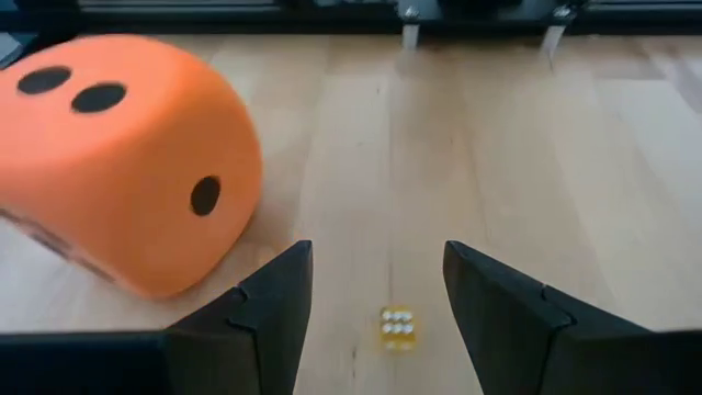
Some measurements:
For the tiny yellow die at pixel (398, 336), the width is 14 millimetres.
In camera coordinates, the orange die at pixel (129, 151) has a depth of 108 millimetres.
